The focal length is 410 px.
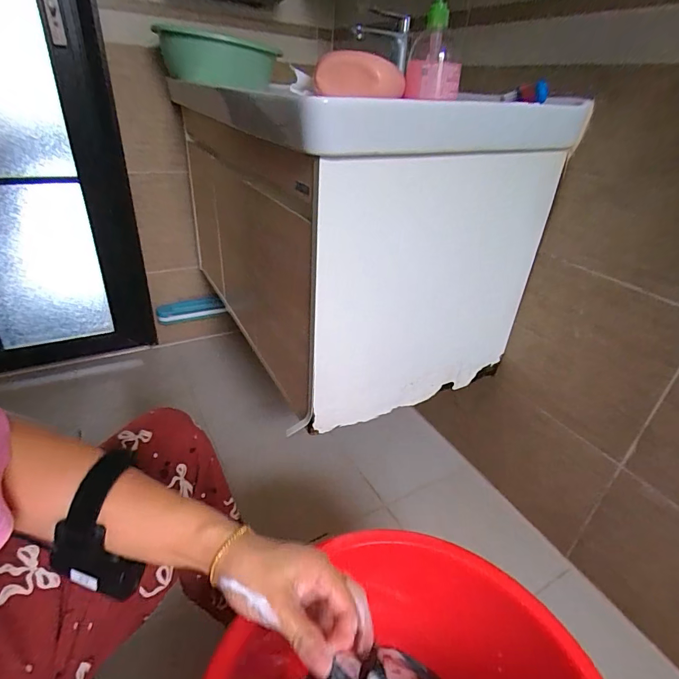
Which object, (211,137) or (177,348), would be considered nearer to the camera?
(211,137)

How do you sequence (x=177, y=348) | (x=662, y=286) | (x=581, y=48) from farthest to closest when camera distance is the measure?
(x=177, y=348)
(x=581, y=48)
(x=662, y=286)

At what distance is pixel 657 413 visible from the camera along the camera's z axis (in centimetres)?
65.3

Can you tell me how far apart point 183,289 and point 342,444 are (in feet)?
2.466

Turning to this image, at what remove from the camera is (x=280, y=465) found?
3.520 feet

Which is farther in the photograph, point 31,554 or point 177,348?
point 177,348

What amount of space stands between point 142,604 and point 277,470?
585 millimetres

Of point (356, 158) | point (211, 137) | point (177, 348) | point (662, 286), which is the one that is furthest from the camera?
point (177, 348)

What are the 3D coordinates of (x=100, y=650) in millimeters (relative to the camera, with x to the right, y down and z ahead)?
(-258, 337, 444)

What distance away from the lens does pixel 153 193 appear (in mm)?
1209

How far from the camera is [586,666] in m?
0.397

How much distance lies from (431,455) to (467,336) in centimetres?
35.8

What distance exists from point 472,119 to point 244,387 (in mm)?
961

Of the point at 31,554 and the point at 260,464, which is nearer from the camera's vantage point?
the point at 31,554

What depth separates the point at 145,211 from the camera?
122.5 cm

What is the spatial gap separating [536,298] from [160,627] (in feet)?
2.911

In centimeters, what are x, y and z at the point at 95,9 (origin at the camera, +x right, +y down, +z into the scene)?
(-56.1, -76.0, 94.4)

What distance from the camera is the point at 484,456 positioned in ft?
3.238

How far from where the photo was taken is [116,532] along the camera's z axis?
1.004 ft

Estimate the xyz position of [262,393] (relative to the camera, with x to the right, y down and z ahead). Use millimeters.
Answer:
(-228, 162, 1221)

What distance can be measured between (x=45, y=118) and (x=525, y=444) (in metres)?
1.364

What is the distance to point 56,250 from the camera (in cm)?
113.6

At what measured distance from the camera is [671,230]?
22.60 inches
